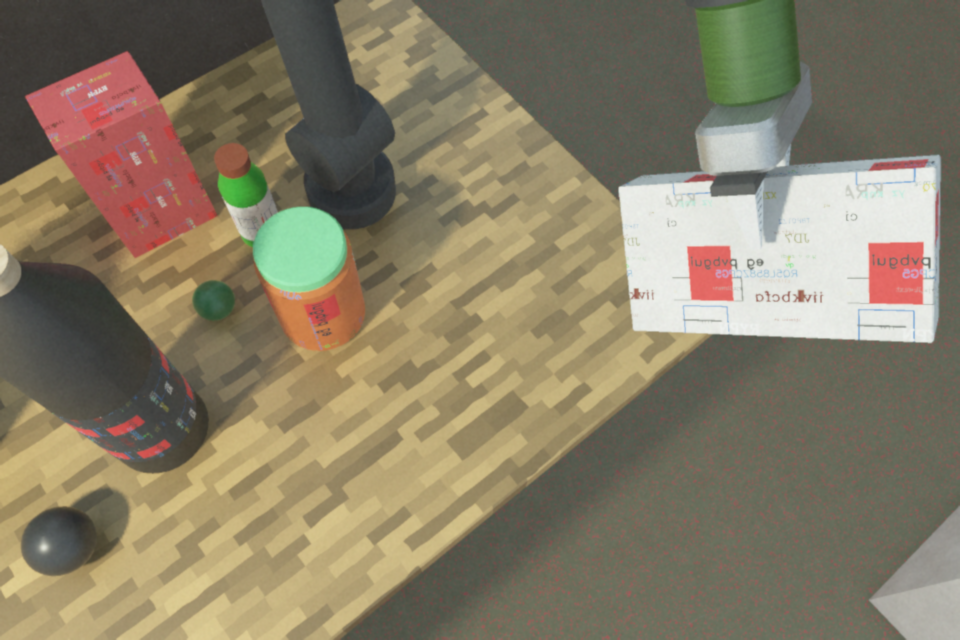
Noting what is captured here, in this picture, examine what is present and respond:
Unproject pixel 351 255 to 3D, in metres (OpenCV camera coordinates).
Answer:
(-0.111, -0.056, 0.694)

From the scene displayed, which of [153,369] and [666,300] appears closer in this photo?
[666,300]

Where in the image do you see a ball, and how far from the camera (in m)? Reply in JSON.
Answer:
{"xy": [213, 300], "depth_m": 0.761}

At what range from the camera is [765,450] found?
60.53 inches

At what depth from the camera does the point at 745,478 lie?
59.57 inches

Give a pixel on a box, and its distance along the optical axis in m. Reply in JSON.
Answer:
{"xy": [808, 261], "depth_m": 0.435}

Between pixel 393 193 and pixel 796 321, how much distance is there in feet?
1.614

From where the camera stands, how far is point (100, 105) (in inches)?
26.64

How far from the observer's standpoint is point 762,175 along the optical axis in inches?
15.54

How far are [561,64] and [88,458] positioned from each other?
1520 millimetres

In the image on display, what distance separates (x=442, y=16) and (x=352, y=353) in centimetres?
144.5

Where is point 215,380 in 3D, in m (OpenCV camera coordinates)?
(-0.253, 0.058, 0.766)

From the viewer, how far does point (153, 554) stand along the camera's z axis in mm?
696

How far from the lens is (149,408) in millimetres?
623

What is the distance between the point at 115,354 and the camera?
54.9 cm

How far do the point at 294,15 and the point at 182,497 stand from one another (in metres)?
0.424

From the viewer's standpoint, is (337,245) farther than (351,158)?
No

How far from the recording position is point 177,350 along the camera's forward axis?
2.552 feet

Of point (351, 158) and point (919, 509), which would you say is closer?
point (351, 158)
